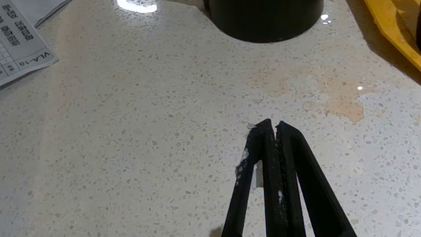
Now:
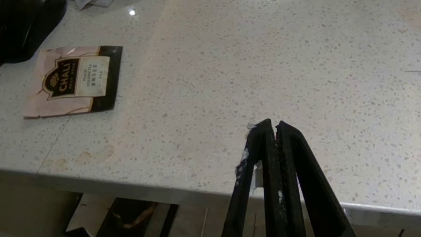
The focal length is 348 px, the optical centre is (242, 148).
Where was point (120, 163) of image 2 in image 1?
out of view
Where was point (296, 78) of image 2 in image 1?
[150, 198]
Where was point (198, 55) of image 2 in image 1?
[26, 196]
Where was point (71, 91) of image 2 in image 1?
out of view
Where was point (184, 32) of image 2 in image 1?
[4, 168]
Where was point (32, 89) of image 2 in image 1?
out of view
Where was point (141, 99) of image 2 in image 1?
out of view
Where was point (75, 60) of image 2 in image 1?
out of view
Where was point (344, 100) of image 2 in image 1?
[210, 214]
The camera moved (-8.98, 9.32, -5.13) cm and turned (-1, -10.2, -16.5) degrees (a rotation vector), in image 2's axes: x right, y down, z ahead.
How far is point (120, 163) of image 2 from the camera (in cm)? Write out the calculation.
In image 1: out of view, so can't triangulate
Depth ≈ 32.8 cm
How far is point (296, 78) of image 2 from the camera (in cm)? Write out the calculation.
In image 1: (150, 198)
Lens distortion: small
Corrected for the turn = (150, 198) rotated by (1, 10.2, 16.5) degrees = (204, 172)
Parallax in y = 172 − 78 = 94 px
Pixels from centre = 172 − 148 = 24 px
Depth = (focal length × move down − pixels from centre × move ahead) / parallax = (348 × 9.32 − 24 × (-5.13)) / 94 = (3243.36 − (-123.12)) / 94 = 3366.48 / 94 = 35.8 cm
